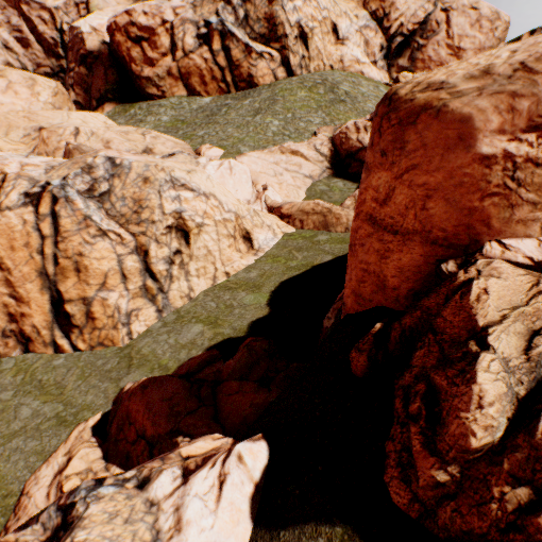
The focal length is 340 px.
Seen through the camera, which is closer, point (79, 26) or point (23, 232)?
point (23, 232)

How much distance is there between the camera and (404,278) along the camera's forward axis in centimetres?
578

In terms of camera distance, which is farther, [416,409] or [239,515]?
[239,515]

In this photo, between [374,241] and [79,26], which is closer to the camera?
[374,241]

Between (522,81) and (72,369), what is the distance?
57.2 ft

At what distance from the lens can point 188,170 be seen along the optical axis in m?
20.0

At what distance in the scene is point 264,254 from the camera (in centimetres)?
2105

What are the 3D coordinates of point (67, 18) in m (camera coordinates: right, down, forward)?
(-35.15, -43.54, 62.14)

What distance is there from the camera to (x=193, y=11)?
1975 inches

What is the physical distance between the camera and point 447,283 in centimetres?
484

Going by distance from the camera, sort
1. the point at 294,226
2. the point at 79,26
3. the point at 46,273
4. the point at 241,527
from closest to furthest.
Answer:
1. the point at 241,527
2. the point at 46,273
3. the point at 294,226
4. the point at 79,26

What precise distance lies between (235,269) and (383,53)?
62.7 meters

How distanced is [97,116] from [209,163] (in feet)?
73.4

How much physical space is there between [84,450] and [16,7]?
83.4 m

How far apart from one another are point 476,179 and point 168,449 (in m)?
9.25

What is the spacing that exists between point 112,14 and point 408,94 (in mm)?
73682

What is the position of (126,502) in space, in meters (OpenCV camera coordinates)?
(-2.26, 3.64, 5.24)

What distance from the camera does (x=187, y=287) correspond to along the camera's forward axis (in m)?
18.0

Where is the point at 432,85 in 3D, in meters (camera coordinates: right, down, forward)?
(2.46, -2.81, 5.25)

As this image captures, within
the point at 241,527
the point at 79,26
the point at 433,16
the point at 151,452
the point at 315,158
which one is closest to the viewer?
the point at 241,527

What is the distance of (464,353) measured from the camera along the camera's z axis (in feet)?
12.7

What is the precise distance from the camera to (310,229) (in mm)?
22984

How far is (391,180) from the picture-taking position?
5.72 metres
